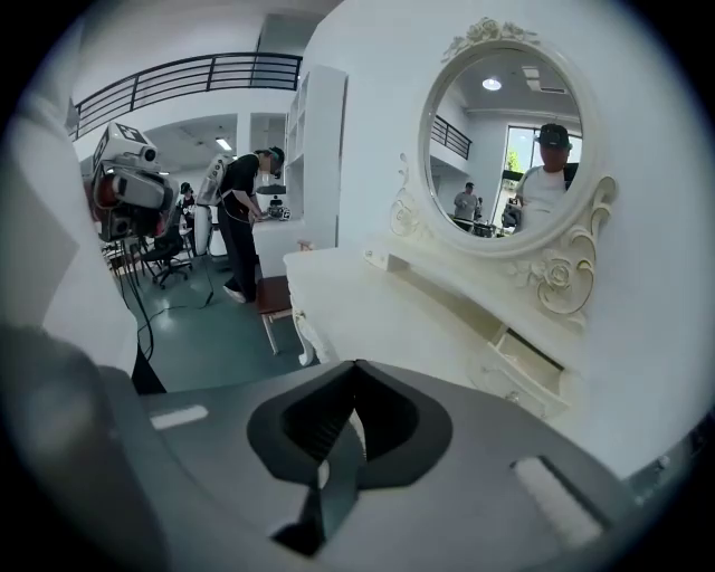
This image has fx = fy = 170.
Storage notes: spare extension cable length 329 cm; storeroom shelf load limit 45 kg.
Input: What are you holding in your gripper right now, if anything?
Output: Nothing
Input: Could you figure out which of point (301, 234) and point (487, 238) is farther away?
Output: point (301, 234)
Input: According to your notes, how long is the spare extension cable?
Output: The spare extension cable is 329 cm long.
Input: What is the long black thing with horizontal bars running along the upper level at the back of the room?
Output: It is a metal railing.
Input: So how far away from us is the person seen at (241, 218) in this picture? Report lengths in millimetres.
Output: 1137 millimetres
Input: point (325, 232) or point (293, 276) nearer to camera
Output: point (293, 276)
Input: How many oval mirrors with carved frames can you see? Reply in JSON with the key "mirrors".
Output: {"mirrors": 1}
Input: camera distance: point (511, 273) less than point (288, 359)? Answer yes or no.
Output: yes
